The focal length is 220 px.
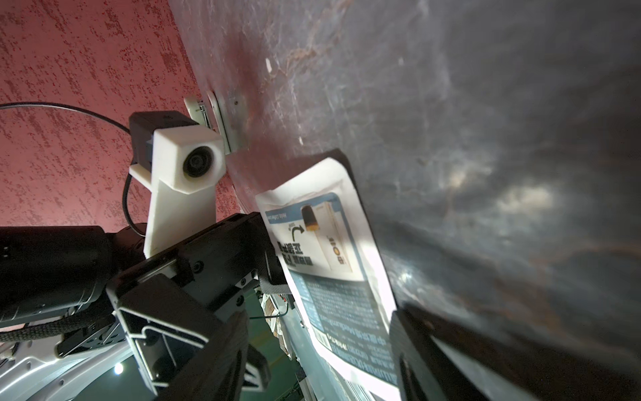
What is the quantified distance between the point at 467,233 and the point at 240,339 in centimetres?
8.7

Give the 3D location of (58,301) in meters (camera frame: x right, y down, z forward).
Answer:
(-0.180, 0.069, 0.157)

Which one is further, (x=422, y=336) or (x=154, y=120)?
(x=154, y=120)

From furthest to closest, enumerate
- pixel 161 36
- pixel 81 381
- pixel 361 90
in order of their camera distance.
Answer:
pixel 161 36 → pixel 81 381 → pixel 361 90

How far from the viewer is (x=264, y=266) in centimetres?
18.6

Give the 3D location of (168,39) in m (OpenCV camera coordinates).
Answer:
(-0.333, -0.326, 0.503)

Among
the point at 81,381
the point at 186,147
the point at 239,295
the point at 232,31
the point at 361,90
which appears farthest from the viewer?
the point at 81,381

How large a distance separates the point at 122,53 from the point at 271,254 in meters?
0.57

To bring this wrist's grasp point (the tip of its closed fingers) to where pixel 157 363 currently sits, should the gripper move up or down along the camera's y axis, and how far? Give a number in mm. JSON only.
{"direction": "down", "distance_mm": 36}

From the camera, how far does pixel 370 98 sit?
68mm

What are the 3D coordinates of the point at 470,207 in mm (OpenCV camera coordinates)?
(36, 2, 52)

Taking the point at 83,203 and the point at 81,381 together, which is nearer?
the point at 81,381

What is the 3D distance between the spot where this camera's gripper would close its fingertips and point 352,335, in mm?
45

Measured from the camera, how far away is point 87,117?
0.47 meters

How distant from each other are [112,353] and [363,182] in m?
0.41

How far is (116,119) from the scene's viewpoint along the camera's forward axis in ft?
1.62

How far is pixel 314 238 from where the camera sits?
124mm

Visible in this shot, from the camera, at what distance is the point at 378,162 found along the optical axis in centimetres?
7.4

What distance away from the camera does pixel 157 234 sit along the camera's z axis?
0.524ft

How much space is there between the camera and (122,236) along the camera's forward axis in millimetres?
207

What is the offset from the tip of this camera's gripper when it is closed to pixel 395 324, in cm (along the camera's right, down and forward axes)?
(3.2, -0.2, -0.3)

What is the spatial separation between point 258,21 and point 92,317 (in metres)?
0.26

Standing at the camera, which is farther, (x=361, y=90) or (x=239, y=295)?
(x=239, y=295)

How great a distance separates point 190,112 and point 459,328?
371 mm

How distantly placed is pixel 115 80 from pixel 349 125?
0.63m

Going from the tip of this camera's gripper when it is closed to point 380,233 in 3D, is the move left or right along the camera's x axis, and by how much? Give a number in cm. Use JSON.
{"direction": "right", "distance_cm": 2.4}

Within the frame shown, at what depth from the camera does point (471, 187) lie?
0.05 metres
